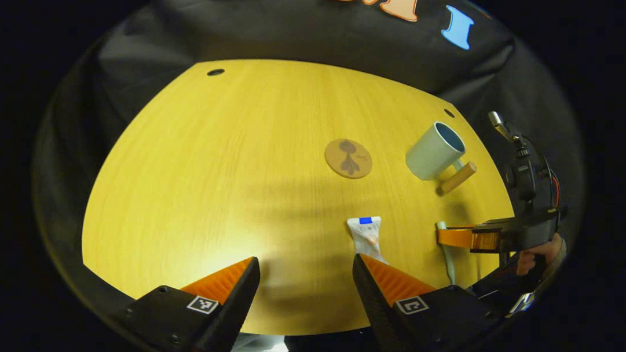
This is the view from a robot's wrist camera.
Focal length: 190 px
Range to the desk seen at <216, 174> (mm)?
approximately 249 mm
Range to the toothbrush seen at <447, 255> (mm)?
approximately 231 mm
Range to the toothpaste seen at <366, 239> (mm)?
approximately 223 mm
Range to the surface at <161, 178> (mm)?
approximately 221 mm
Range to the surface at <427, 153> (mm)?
approximately 281 mm
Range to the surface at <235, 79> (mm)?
approximately 399 mm
